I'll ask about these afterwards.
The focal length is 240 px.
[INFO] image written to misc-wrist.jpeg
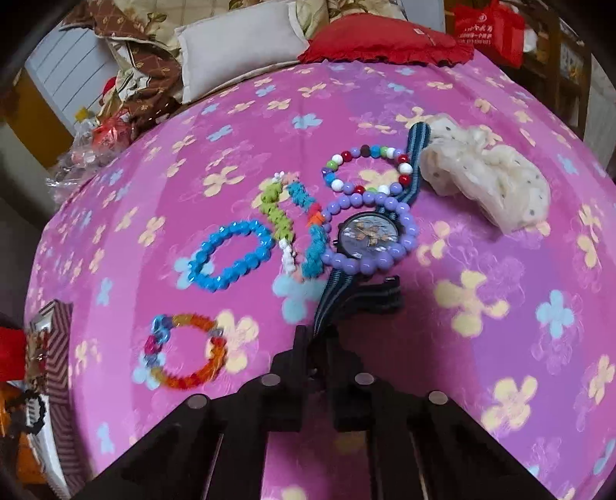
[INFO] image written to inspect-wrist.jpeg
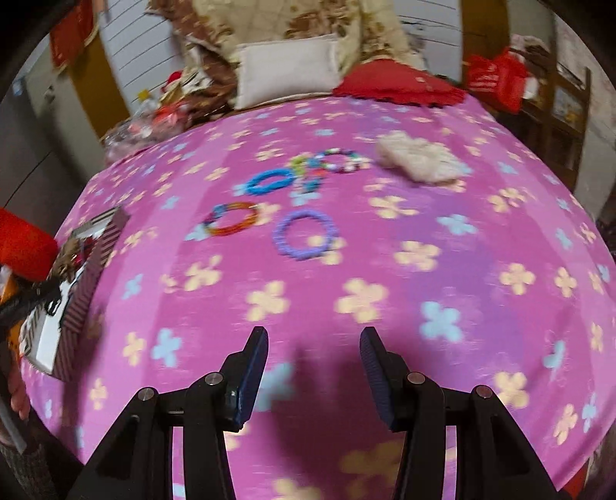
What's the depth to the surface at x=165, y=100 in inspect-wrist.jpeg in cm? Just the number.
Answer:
70.4
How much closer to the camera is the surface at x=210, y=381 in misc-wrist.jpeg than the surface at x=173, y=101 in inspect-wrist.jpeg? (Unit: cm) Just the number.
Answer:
58.1
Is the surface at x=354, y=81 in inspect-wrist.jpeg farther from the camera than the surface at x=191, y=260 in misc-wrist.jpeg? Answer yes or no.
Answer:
yes
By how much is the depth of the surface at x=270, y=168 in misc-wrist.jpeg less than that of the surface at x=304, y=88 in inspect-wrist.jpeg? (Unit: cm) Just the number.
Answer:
46.3
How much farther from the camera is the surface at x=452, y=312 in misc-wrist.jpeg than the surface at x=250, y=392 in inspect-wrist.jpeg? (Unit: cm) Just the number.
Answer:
4.1
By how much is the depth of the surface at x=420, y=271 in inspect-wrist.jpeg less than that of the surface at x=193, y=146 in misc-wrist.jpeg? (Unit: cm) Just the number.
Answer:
7.5
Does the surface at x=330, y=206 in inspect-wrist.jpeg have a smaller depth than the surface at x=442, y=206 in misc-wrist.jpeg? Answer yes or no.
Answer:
no
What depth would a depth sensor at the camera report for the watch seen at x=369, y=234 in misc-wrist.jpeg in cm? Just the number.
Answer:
13.9
